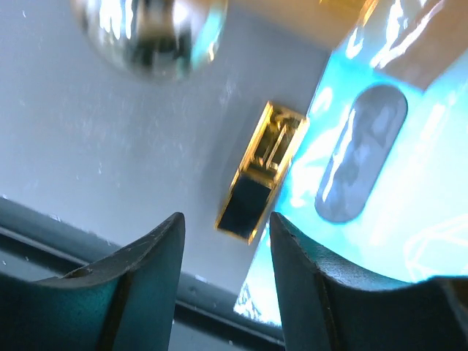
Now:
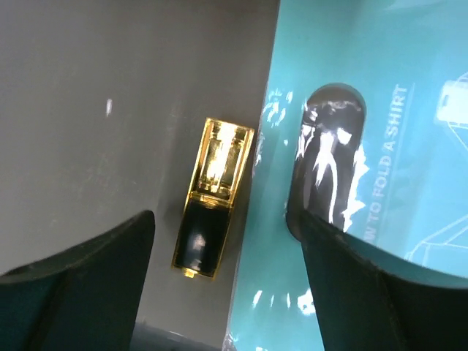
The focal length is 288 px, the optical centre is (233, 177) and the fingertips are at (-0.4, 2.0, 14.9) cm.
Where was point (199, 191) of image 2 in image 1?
[250, 165]
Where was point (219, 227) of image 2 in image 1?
[261, 199]
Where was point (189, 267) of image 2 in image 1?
[230, 229]
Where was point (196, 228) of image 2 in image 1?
[241, 198]
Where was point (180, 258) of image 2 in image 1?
[223, 221]
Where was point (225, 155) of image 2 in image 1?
[278, 138]
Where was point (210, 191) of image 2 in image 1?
[259, 167]
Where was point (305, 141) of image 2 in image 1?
[347, 134]
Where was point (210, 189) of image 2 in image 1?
[260, 165]
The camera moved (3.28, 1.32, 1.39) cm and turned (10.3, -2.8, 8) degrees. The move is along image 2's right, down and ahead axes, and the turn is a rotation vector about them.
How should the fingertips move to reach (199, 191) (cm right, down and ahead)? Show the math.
In image 1: (250, 165)
Lens distortion: small
Corrected for the turn = (250, 165) rotated by (-10.3, 2.8, -8) degrees = (266, 214)
Shift in x = 266 − 199 = 67 px
Pixels from centre = 266 − 233 = 33 px
Depth = (focal length × move right − pixels from centre × move ahead) ÷ shift = (288 × 3.28 − 33 × 1.39) ÷ 67 = (944.64 − 45.87) ÷ 67 = 898.77 ÷ 67 = 13.4 cm
Right of the camera = (x − centre x) × depth ÷ focal length = (199 − 233) × 13.4 ÷ 288 = -1.6 cm
Down from the camera = (y − centre y) × depth ÷ focal length = (191 − 177) × 13.4 ÷ 288 = 0.7 cm
From the fingertips = (right, down, depth) − fingertips = (-1.6, 0.7, 13.4) − (-0.4, 2.0, 14.9) = (-1.2, -1.3, -1.5) cm
If I closed now, would that point be between the fingertips? no
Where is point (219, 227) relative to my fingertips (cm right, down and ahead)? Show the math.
In image 1: (261, 199)
Lens distortion: small
Corrected for the turn = (261, 199) rotated by (-10.3, 2.8, -8) degrees = (283, 247)
Shift in x = 283 − 219 = 64 px
Pixels from centre = 283 − 233 = 50 px
Depth = (focal length × move right − pixels from centre × move ahead) ÷ shift = (288 × 3.28 − 50 × 1.39) ÷ 64 = (944.64 − 69.5) ÷ 64 = 875.14 ÷ 64 = 13.7 cm
Right of the camera = (x − centre x) × depth ÷ focal length = (219 − 233) × 13.7 ÷ 288 = -0.7 cm
Down from the camera = (y − centre y) × depth ÷ focal length = (227 − 177) × 13.7 ÷ 288 = 2.4 cm
From the fingertips = (right, down, depth) − fingertips = (-0.7, 2.4, 13.7) − (-0.4, 2.0, 14.9) = (-0.3, 0.4, -1.2) cm
If I closed now, would that point be between the fingertips? yes
